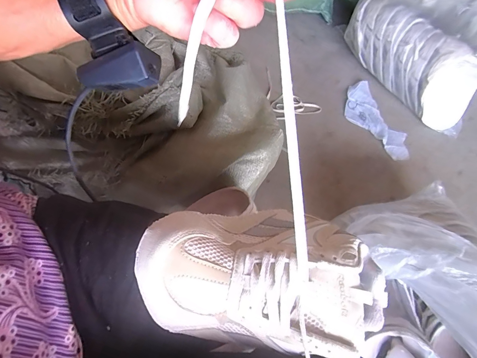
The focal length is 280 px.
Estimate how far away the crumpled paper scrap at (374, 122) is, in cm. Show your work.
Endpoints: (349, 86), (404, 160)
Actual span ~ 27.6 cm
Span in the image = sqrt((404 - 349)**2 + (160 - 86)**2) = 92 px
Distance from the camera = focal length * actual span / span in the image = 280 * 27.6 / 92 = 84.0 cm
